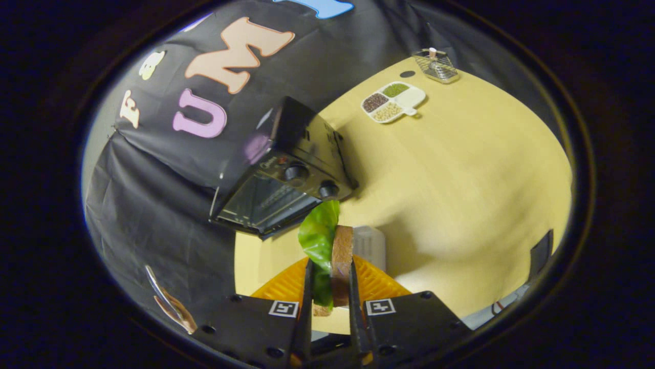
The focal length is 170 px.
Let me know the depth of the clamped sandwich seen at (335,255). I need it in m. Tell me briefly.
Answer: Looking through the camera, the clamped sandwich seen at (335,255) is about 0.115 m away.
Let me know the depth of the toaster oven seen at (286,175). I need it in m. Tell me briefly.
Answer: Looking through the camera, the toaster oven seen at (286,175) is about 0.240 m away.
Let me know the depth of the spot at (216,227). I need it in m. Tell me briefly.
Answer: Looking through the camera, the spot at (216,227) is about 0.860 m away.
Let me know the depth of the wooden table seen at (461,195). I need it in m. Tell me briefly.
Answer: Looking through the camera, the wooden table seen at (461,195) is about 0.198 m away.
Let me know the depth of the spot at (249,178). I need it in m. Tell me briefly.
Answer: Looking through the camera, the spot at (249,178) is about 0.245 m away.
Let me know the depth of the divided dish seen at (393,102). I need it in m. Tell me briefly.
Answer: Looking through the camera, the divided dish seen at (393,102) is about 0.352 m away.
